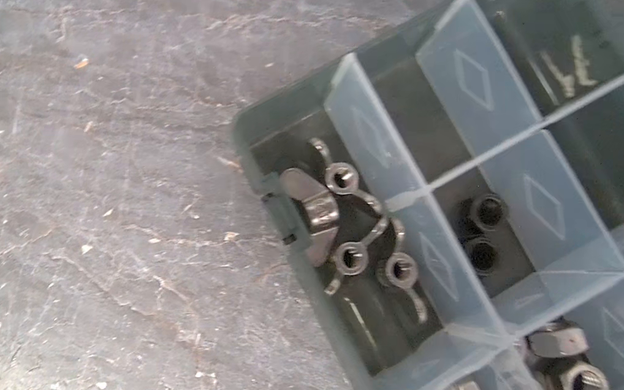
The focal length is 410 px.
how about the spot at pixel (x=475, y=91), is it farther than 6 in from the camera yes
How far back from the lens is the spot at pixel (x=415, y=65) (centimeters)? 28.5
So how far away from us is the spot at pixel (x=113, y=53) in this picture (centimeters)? 25.0
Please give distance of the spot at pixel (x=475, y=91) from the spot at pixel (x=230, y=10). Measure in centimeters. 15.2
